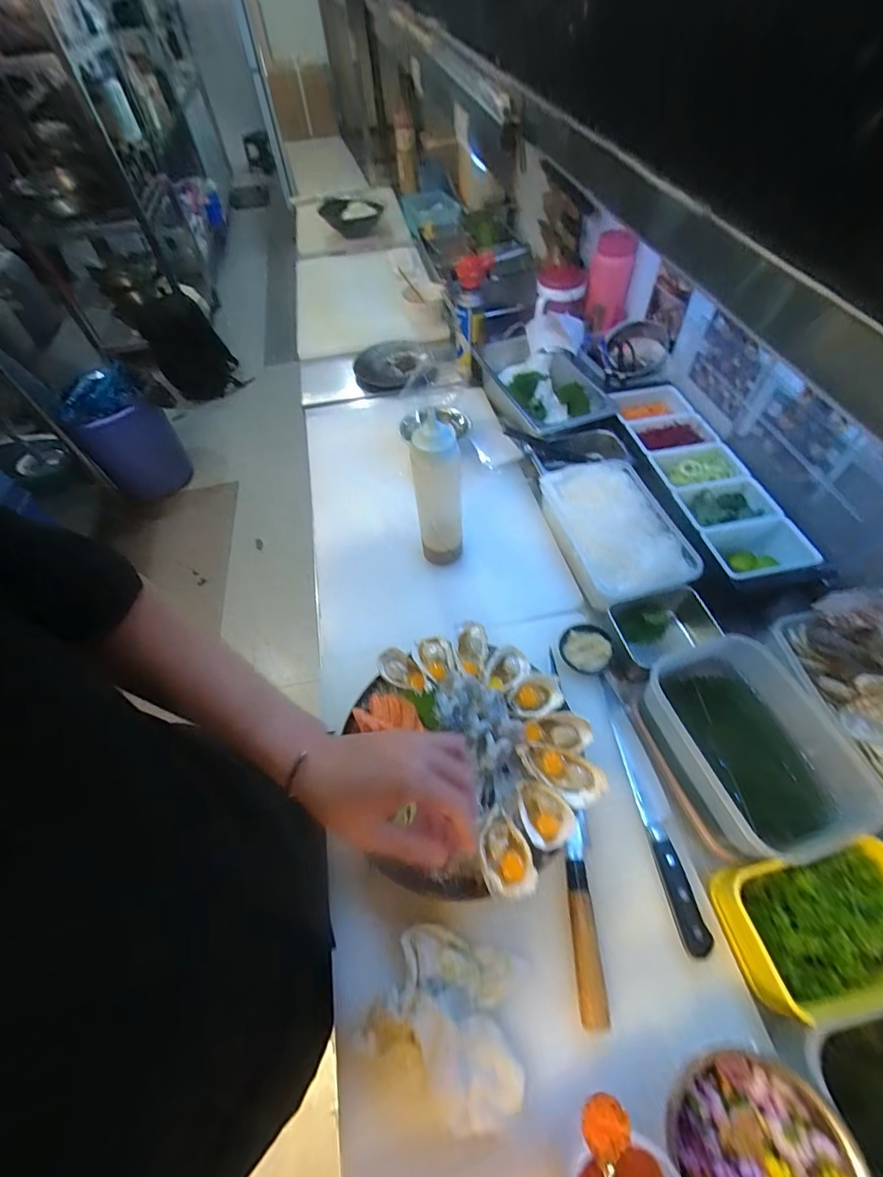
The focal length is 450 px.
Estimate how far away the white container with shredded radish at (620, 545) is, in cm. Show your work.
Opposite edges: (577, 464), (646, 596)
Real size ≈ 23.9 cm
Size in pixels = sqrt((646 - 577)^2 + (596 - 464)^2) = 149 px
Distance = focal length * real size / size in pixels = 450 * 23.9 / 149 = 72.2 cm
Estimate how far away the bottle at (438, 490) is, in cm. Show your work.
Opposite edges: (430, 416), (447, 564)
Real size ≈ 21.7 cm
Size in pixels = sqrt((447 - 430)^2 + (564 - 416)^2) = 149 px
Distance = focal length * real size / size in pixels = 450 * 21.7 / 149 = 65.5 cm
